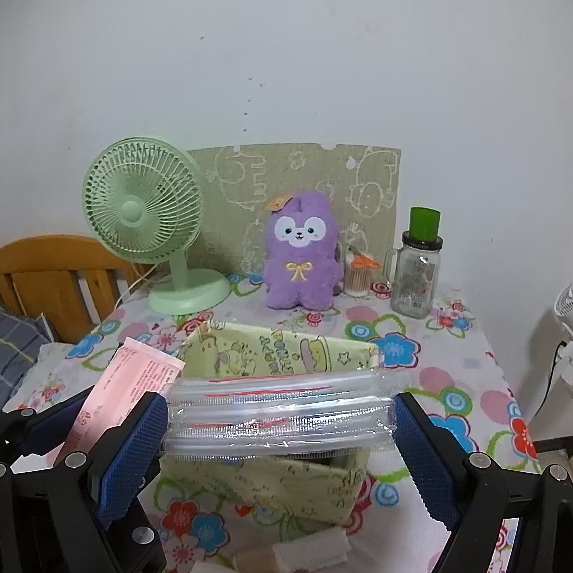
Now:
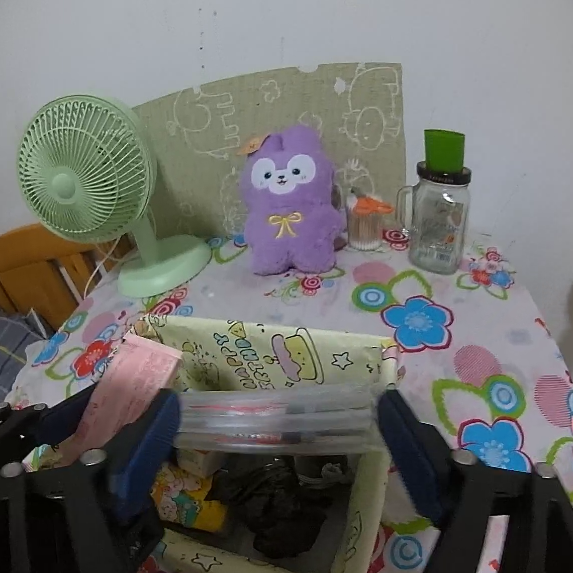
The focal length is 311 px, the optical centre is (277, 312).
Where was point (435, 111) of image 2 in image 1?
[422, 189]
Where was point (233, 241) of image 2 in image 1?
[249, 279]
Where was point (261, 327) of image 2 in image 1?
[294, 334]
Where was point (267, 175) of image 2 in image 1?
[287, 230]
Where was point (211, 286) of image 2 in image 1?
[234, 313]
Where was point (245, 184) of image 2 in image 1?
[269, 235]
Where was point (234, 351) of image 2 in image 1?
[272, 349]
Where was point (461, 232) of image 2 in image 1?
[431, 287]
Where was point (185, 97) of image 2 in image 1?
[226, 153]
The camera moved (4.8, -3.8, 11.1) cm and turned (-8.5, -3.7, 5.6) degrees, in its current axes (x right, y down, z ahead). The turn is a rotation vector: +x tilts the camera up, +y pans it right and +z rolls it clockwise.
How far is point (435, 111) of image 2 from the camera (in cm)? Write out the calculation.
Match in image 1: (422, 189)
Lens distortion: too large to triangulate
Depth by eye ≈ 35.1 cm
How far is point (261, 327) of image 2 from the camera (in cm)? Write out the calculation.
Match in image 1: (294, 334)
Lens distortion: small
Without the rotation = (294, 334) rotated by (8.5, 3.7, -5.6) degrees = (314, 285)
Parallax in x = 314 − 261 = 53 px
Pixels from centre = 314 − 277 = 37 px
Depth = (focal length × move right − pixels from centre × move ahead) / parallax = (311 × 4.8 − 37 × 11.1) / 53 = (1492.8 − 410.7) / 53 = 1082.1 / 53 = 20.4 cm
